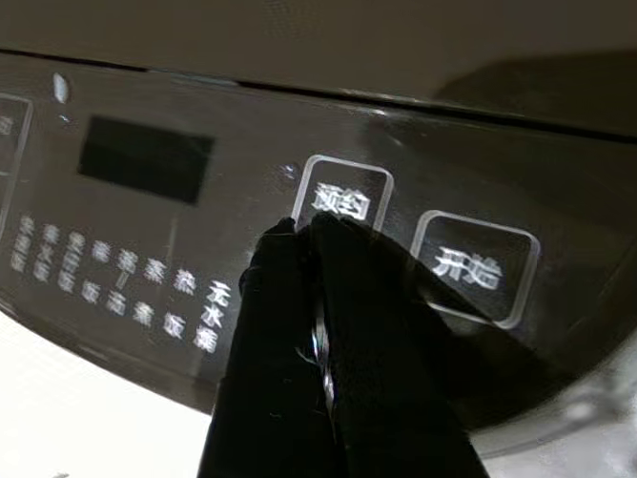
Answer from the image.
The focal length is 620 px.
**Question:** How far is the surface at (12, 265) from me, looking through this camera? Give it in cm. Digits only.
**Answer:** 17.0

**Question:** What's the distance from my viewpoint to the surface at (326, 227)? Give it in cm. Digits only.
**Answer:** 13.2

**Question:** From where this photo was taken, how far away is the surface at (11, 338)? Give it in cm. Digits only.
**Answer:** 40.7

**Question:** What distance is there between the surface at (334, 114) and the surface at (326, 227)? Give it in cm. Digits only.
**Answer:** 2.6

